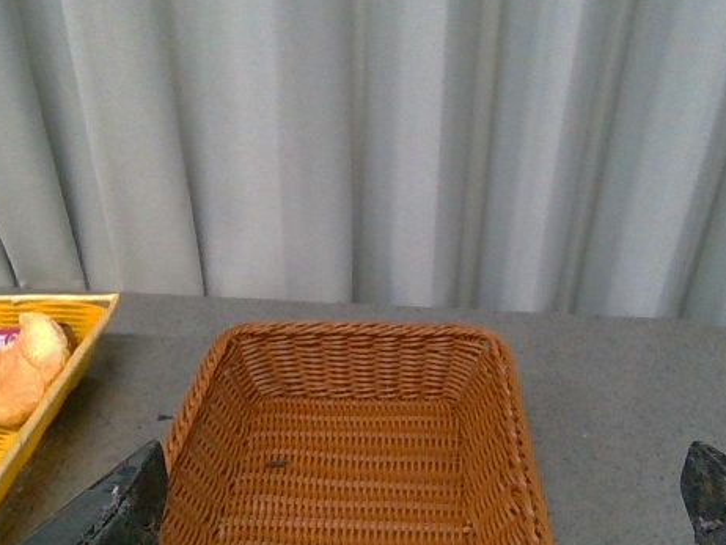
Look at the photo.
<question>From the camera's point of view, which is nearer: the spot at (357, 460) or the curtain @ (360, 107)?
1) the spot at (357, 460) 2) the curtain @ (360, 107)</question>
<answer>1)</answer>
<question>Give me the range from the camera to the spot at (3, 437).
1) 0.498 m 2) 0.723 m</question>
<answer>1)</answer>
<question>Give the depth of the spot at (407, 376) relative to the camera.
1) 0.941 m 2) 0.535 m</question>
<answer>2)</answer>
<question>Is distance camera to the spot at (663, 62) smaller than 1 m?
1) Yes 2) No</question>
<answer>1)</answer>
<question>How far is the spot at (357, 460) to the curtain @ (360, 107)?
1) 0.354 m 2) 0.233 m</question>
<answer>1)</answer>
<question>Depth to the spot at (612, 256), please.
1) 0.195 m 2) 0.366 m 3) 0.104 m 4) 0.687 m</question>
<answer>4)</answer>
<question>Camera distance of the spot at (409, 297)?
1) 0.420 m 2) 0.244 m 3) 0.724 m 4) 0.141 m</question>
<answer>3)</answer>
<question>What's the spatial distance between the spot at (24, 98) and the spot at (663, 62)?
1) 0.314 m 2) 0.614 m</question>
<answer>2)</answer>
